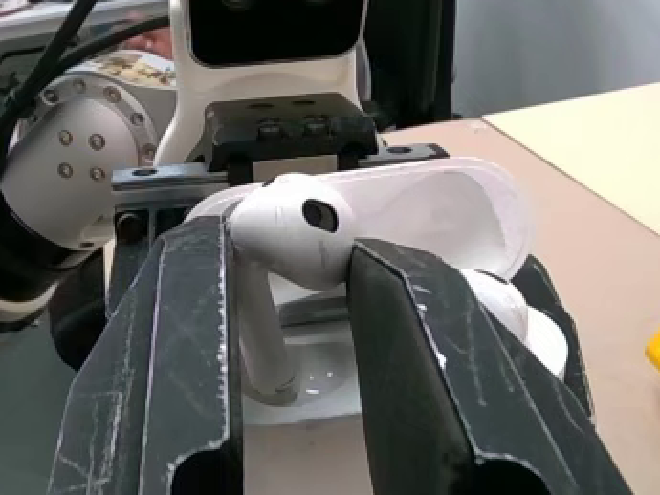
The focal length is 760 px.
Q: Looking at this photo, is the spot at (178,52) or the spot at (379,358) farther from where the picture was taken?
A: the spot at (178,52)
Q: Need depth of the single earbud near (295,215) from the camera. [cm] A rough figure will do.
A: ~10 centimeters
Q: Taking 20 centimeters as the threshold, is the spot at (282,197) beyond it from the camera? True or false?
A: false
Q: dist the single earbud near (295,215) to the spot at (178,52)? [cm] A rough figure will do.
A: ~10 centimeters
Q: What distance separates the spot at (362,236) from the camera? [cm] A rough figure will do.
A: ~11 centimeters
